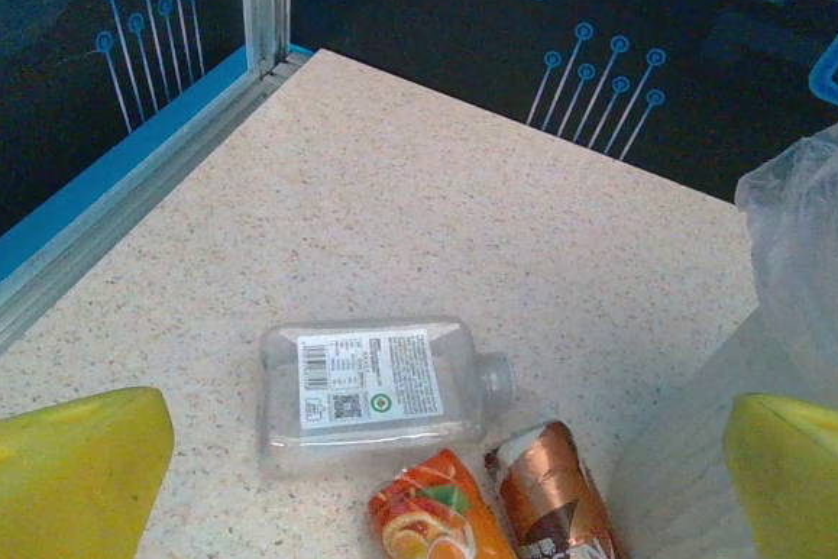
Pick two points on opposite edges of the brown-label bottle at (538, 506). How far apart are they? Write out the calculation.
True size ~ 5.4 cm
Endpoints: (506, 517), (596, 488)
Apparent size = sqrt((596 - 506)**2 + (517 - 488)**2) = 95 px
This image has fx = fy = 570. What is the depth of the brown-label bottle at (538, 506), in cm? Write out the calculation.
Depth = focal length * true size / apparent size = 570 * 5.4 / 95 = 32.4 cm
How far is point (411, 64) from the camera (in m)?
0.64
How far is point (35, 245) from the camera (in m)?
0.45
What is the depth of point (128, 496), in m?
0.08
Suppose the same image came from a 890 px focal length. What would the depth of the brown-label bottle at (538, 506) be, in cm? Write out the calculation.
Depth = focal length * true size / apparent size = 890 * 5.4 / 95 = 50.6 cm
